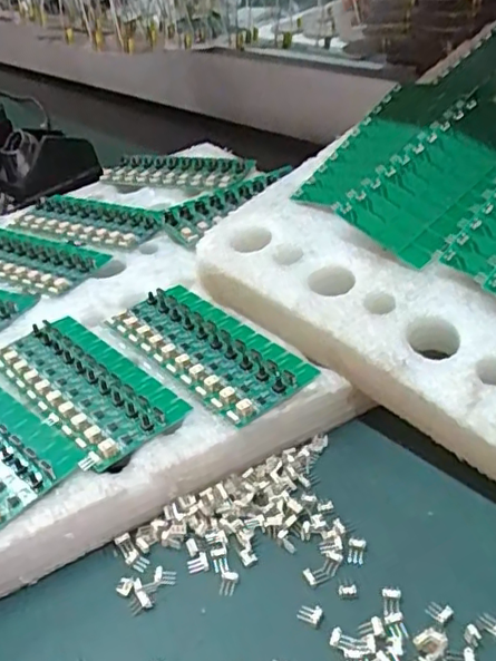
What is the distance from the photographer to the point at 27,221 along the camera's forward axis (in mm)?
569

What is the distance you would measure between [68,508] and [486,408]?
206mm

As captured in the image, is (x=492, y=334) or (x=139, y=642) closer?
(x=139, y=642)

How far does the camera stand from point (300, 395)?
1.168 ft

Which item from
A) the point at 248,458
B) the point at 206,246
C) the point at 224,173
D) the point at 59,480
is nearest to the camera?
the point at 59,480

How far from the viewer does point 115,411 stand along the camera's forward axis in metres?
0.353

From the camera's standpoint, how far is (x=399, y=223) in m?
0.392

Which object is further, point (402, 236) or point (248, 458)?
point (402, 236)

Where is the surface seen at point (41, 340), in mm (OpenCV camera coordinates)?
(-135, 7, 415)

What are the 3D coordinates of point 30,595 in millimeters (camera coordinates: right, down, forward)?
(-106, 129, 305)

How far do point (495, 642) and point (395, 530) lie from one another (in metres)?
0.066

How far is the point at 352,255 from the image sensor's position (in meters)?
0.396

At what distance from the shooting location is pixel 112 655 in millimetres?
277

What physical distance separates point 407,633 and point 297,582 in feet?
0.174

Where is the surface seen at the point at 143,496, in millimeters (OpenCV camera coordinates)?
(-53, 84, 322)

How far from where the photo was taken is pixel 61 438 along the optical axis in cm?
33.7

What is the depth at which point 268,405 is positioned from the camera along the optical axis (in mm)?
350

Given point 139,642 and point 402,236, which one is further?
point 402,236

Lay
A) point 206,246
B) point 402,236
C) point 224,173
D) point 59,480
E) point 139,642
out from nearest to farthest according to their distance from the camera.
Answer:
point 139,642
point 59,480
point 402,236
point 206,246
point 224,173

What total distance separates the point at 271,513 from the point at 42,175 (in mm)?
459

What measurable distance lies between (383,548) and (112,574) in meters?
0.133

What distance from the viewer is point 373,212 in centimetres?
39.7

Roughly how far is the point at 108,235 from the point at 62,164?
0.176 meters
